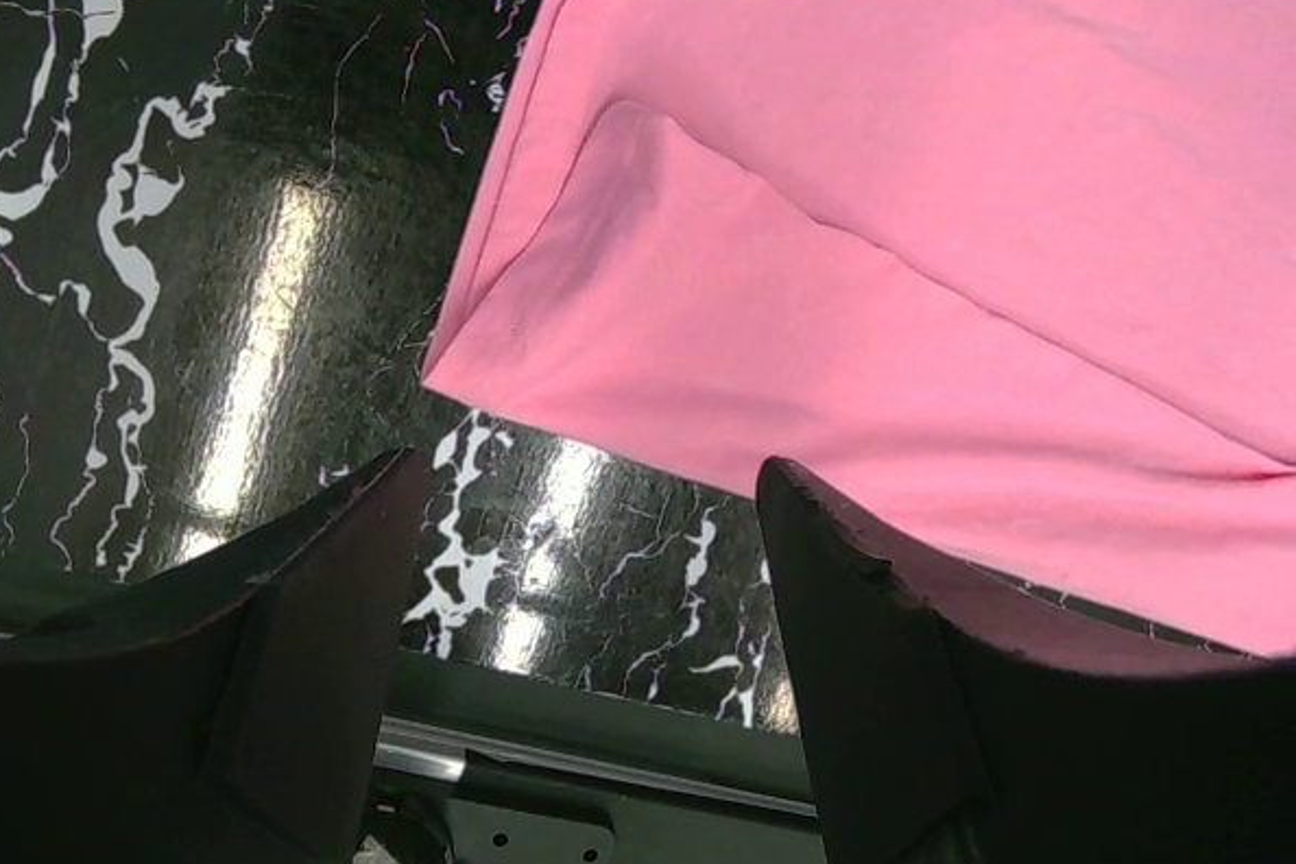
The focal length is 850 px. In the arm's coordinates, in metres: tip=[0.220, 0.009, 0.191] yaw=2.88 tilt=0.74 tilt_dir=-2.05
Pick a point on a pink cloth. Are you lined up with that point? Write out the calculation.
Pink cloth: pixel (891, 180)
Going straight down, the gripper lands at: (508, 349)
Error right in the image ≈ 0.154 m
Error up in the image ≈ 0.065 m
Image right, in the arm's axes = (cos(yaw), sin(yaw)) = (cos(2.88), sin(2.88)) = (-0.966, 0.259)
Image up, in the arm's axes = (-sin(yaw), cos(yaw)) = (-0.259, -0.966)
Move = error right × image right + error up × image up = 0.154 × (-0.966, 0.259) + 0.065 × (-0.259, -0.966) = (-0.166, -0.023) m
Goal = tip + move = (0.220, 0.009) + (-0.166, -0.023) = (0.054, -0.014) m
Distance to move = √((-0.166)² + (-0.023)²) = 0.168 m
Lined up (within 0.02 m)? 0.168 ≥ 0.02, so no
